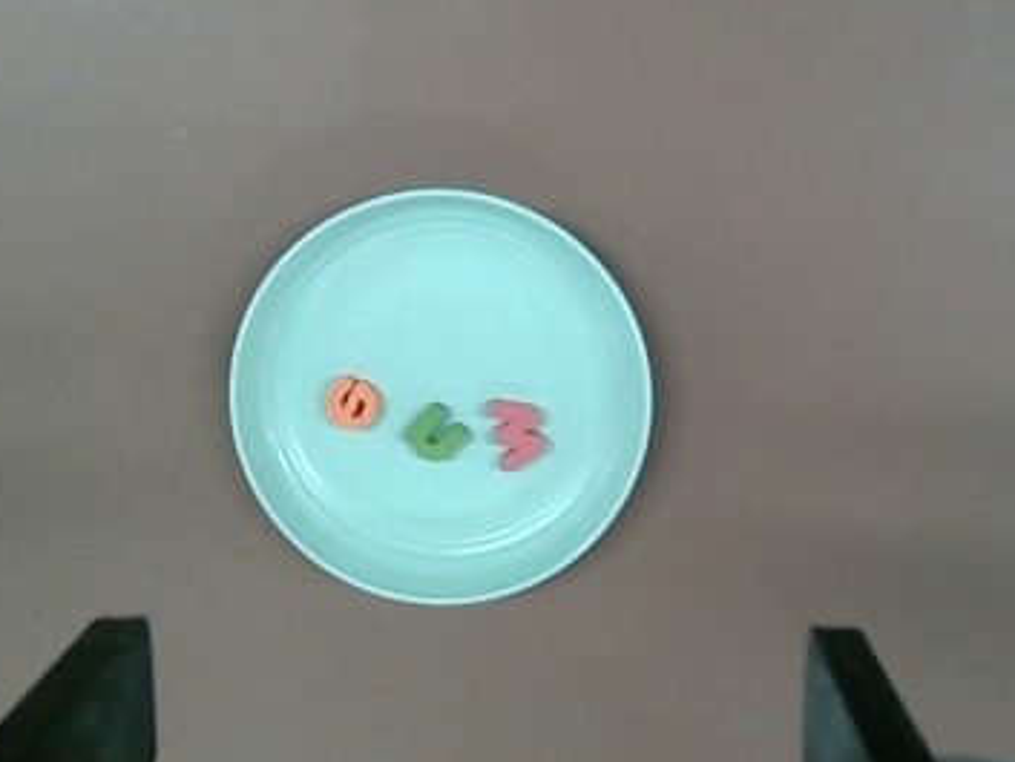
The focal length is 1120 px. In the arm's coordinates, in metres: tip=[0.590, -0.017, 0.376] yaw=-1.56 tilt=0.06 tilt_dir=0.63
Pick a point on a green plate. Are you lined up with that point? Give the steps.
Green plate: pixel (444, 286)
Spot straight below the gripper: (561, 321)
Gap right in the image ≈ -0.056 m
Gap up in the image ≈ 0.018 m
Image right, in the arm's axes = (cos(yaw), sin(yaw)) = (cos(-1.56), sin(-1.56)) = (0.011, -1.000)
Image up, in the arm's axes = (-sin(yaw), cos(yaw)) = (1.000, 0.011)
Move = gap right · image right + gap up · image up = -0.056 · (0.011, -1.000) + 0.018 · (1.000, 0.011) = (0.017, 0.056) m
Target = tip + move = (0.590, -0.017) + (0.017, 0.056) = (0.607, 0.039) m
Distance to move = √(0.017² + 0.056²) = 0.059 m
Lined up (within 0.02 m)? 0.059 ≥ 0.02, so no
